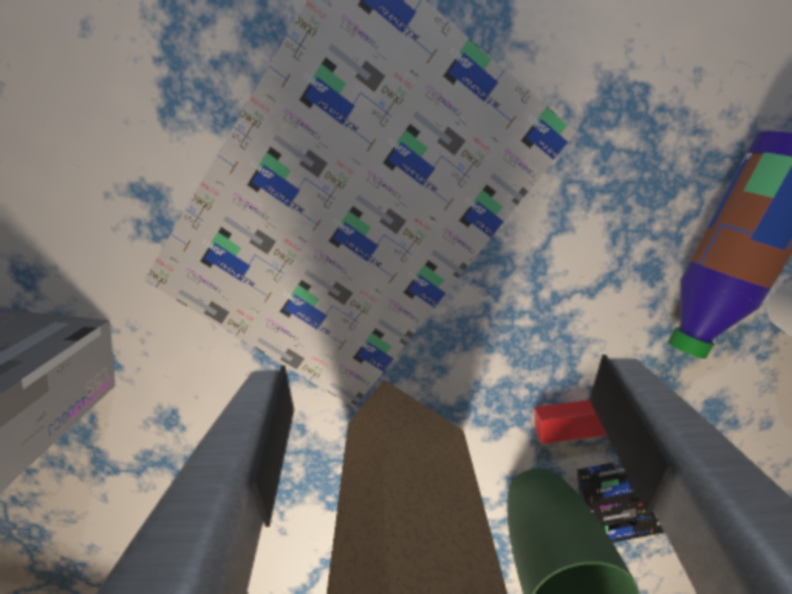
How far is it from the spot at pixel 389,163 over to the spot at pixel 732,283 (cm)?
26.9

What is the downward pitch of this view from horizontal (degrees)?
71

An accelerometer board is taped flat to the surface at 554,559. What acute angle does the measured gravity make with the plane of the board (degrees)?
0

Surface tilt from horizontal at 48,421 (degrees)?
90

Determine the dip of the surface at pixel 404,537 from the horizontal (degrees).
90

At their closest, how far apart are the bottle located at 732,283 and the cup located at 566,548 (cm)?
15.5

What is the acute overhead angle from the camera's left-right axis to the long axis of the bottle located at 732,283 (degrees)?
73

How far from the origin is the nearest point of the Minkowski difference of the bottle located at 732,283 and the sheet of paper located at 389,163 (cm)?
12.2

